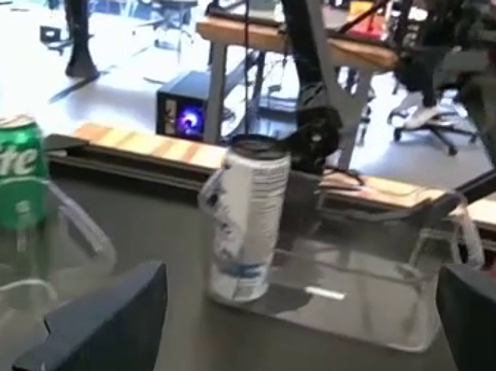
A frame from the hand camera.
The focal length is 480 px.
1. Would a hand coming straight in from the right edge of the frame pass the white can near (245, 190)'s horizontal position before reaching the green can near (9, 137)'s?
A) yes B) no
A) yes
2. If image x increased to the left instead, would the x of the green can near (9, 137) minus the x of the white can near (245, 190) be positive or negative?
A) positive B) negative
A) positive
